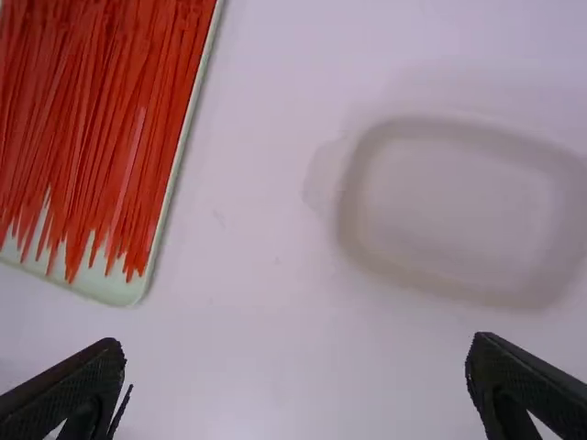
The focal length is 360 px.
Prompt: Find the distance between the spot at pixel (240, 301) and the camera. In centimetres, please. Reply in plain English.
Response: 34.7 centimeters or so.

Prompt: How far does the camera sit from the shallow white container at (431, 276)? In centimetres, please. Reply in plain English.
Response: Maybe 30.6 centimeters.

